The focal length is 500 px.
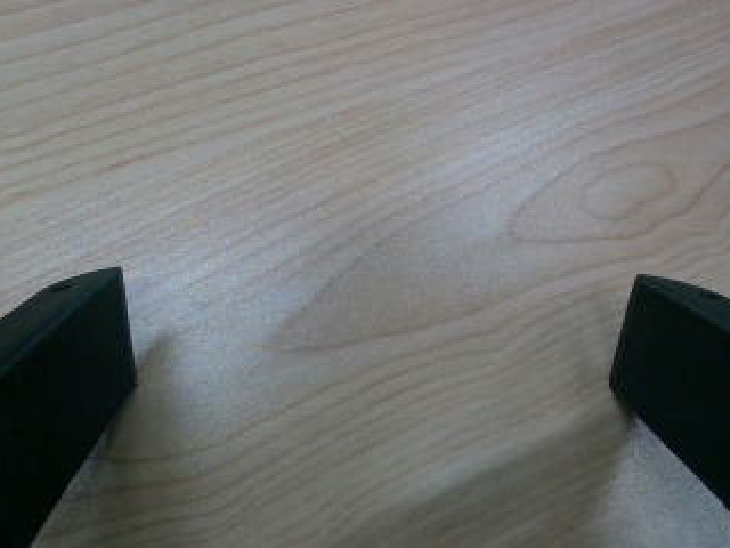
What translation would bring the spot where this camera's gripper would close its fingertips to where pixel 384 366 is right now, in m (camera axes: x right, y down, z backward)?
(0.003, 0.011, 0.015)

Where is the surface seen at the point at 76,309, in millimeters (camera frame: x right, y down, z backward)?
(-41, 5, -67)

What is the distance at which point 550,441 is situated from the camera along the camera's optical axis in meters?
0.095

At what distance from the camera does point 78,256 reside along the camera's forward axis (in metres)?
0.104

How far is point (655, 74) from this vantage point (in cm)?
13.8

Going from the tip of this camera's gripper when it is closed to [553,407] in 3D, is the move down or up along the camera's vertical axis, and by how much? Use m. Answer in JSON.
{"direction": "down", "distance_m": 0.018}

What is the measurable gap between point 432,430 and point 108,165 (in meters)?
0.095

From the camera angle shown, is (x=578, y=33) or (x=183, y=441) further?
(x=578, y=33)

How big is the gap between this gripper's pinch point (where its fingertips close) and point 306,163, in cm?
3.7

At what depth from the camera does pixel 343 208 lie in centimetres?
11.3

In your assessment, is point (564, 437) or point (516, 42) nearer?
point (564, 437)

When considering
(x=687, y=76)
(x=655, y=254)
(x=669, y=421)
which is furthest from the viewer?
(x=687, y=76)

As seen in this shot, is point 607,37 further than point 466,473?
Yes

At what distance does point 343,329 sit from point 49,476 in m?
0.056

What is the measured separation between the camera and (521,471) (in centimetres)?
9.2

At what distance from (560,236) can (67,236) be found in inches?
4.34

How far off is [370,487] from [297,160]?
74 mm

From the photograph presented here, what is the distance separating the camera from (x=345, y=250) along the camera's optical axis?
0.358 ft

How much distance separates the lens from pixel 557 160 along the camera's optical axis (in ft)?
0.404

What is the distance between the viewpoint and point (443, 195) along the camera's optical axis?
117 millimetres

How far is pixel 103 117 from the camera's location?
120mm

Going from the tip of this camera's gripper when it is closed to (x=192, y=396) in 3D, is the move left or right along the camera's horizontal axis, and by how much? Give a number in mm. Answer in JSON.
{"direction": "left", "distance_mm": 34}

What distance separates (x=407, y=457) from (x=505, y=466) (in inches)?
0.70

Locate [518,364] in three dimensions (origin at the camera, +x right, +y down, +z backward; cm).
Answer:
(3.0, 1.8, -10.1)

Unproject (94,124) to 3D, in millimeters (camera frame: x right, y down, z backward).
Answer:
(-68, -38, -119)

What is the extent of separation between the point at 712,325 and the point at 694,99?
0.294 ft

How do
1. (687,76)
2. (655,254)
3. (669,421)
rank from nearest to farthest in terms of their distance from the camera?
(669,421) < (655,254) < (687,76)
